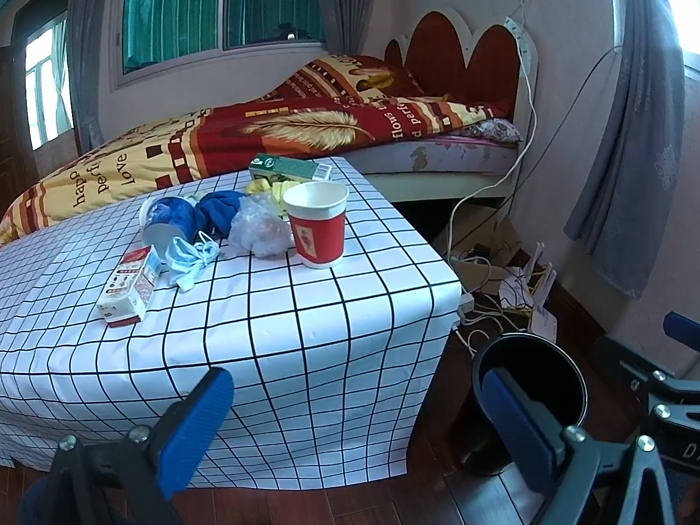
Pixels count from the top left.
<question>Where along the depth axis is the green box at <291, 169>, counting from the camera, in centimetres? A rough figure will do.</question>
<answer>42 cm</answer>
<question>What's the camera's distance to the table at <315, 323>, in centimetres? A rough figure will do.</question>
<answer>27 cm</answer>
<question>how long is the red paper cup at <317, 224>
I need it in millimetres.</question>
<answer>99 mm</answer>
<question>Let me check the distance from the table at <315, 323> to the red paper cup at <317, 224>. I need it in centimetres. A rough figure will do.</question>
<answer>10 cm</answer>
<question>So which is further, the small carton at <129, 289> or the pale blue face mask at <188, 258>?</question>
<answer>the pale blue face mask</answer>
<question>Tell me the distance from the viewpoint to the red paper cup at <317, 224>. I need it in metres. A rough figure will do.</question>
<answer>0.28 m</answer>
